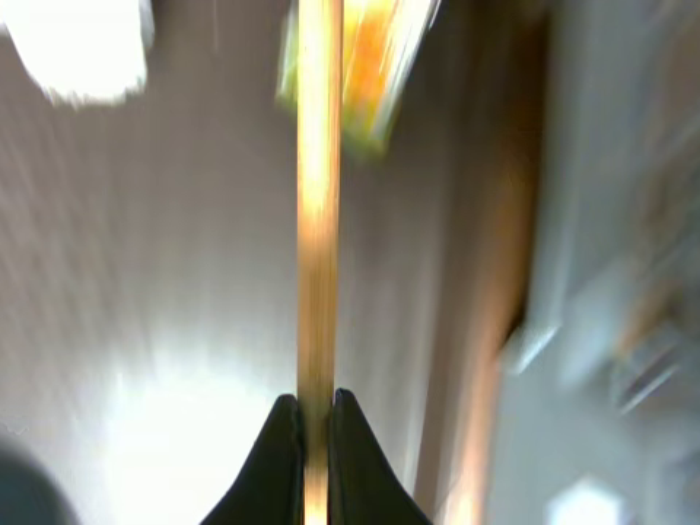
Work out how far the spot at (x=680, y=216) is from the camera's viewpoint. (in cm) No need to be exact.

roughly 23 centimeters

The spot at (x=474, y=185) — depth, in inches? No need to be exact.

roughly 9 inches

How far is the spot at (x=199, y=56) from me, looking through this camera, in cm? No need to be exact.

roughly 22 centimeters

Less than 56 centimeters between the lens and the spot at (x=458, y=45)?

yes

